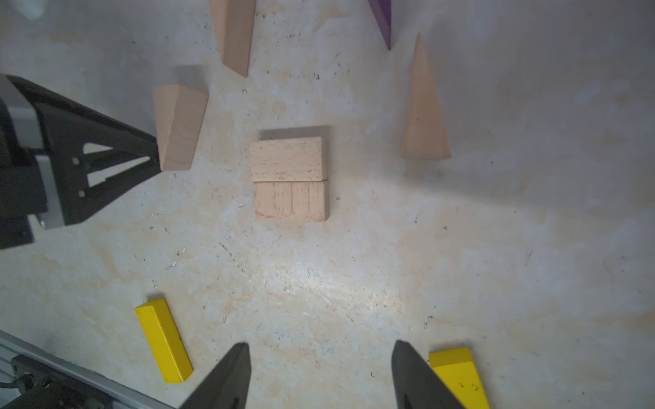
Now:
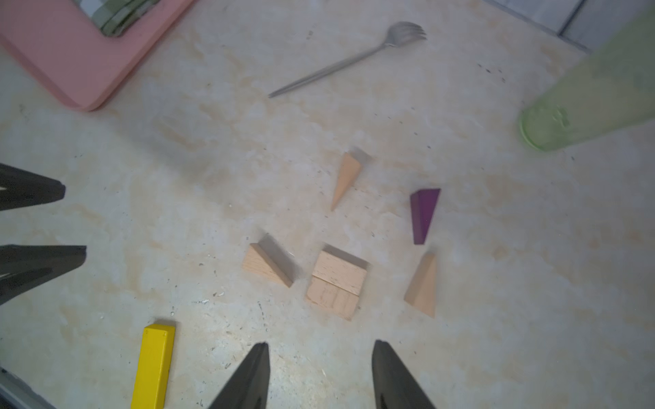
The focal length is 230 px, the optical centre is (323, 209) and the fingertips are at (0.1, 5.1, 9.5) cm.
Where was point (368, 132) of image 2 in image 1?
out of view
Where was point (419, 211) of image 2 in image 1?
out of view
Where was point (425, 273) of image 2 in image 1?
[413, 91]
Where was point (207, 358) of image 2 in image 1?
[204, 317]
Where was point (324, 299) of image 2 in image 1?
[279, 207]
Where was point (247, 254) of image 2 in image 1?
[183, 194]
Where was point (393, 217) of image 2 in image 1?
[338, 24]
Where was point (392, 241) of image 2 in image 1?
[351, 67]
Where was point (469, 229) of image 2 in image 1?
out of view
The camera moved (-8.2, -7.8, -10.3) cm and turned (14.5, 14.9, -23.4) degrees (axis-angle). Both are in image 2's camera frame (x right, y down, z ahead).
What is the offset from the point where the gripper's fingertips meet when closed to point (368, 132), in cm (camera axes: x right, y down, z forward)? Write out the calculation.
In image 1: out of view, so can't triangulate
Estimated depth: about 29.3 cm
Right of the camera: about 5.8 cm
Down from the camera: about -9.2 cm
Offset = (right, down, depth) - fingertips = (5.8, -9.2, 29.3) - (0.1, 5.1, 9.5) = (5.7, -14.3, 19.8) cm
Would the fingertips close on that exact spot? no
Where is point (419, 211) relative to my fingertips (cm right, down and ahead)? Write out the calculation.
In image 1: out of view, so can't triangulate
Estimated depth: about 25.7 cm
Right of the camera = (x - centre x) * depth / focal length = (419 - 323) * 25.7 / 230 = 10.7 cm
Down from the camera = (y - centre y) * depth / focal length = (211 - 209) * 25.7 / 230 = 0.2 cm
Offset = (right, down, depth) - fingertips = (10.7, 0.2, 25.7) - (0.1, 5.1, 9.5) = (10.6, -4.9, 16.2) cm
Would the fingertips close on that exact spot? no
